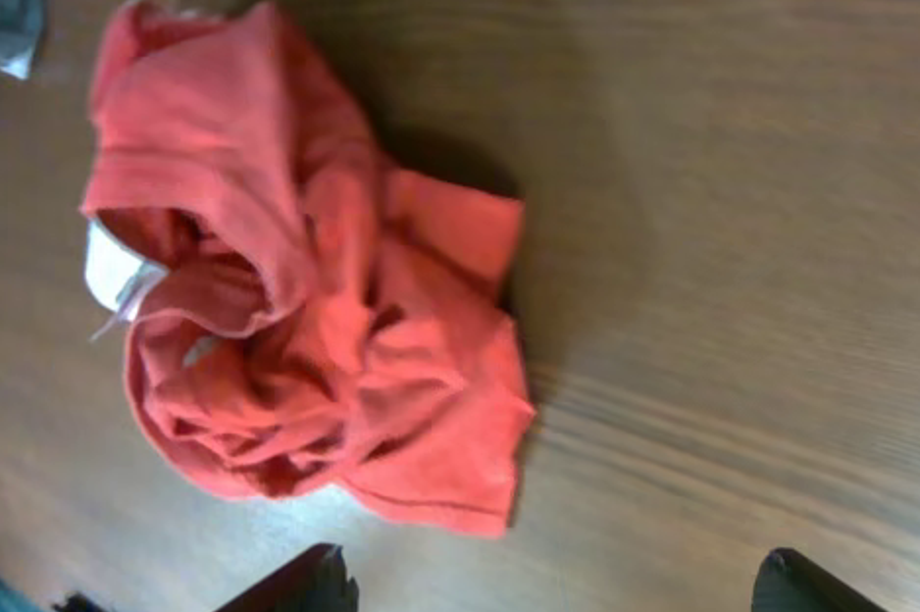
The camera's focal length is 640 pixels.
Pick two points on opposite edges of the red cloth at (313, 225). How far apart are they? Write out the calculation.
Physical size ≈ 18.4 cm
Endpoints: (294, 495), (325, 63)
Apparent size = √((325 − 294)² + (495 − 63)²) = 433 px
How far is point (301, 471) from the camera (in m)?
0.28
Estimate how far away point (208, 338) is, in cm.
26.1
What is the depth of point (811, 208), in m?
0.21
